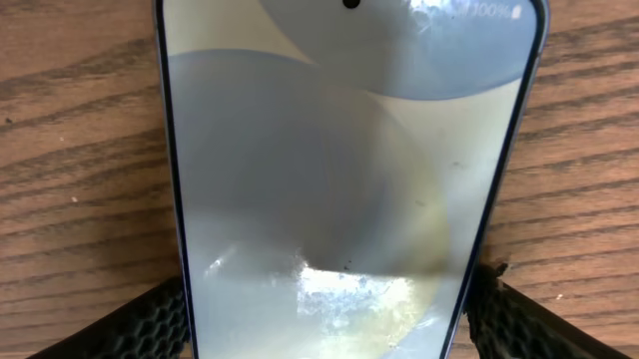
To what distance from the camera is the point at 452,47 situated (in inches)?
2.53

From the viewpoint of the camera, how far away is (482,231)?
0.083 metres

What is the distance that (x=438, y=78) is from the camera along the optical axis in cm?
6.7

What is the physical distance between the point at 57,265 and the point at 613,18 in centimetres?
15.6

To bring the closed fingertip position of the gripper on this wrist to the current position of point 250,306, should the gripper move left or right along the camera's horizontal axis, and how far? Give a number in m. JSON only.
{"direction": "left", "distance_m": 0.019}

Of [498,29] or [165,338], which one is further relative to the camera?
[165,338]

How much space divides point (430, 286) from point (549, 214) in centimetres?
3.8

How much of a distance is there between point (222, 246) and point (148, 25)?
5.4 centimetres

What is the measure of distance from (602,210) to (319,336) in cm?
8.5

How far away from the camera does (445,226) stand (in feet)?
0.265

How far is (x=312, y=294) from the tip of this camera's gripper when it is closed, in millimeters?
7

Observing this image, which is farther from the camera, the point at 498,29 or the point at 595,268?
the point at 595,268

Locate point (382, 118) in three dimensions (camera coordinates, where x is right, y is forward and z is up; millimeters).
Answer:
(13, 70, 13)

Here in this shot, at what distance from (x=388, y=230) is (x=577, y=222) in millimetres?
54

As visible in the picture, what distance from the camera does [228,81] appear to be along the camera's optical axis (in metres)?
0.068

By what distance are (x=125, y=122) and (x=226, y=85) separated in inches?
1.19

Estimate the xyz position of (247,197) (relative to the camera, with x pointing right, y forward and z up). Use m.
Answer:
(-0.018, 0.078, -0.004)

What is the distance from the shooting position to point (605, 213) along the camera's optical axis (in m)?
0.087

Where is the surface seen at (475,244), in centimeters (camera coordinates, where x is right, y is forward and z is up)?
(4.0, 8.4, -1.7)

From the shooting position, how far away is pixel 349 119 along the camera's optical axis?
0.071 meters

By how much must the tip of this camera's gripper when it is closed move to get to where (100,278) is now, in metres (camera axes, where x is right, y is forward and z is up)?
(-0.065, 0.002, 0.004)

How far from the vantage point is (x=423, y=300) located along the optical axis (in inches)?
3.50

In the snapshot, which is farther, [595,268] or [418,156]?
[595,268]

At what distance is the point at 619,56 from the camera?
0.236 ft
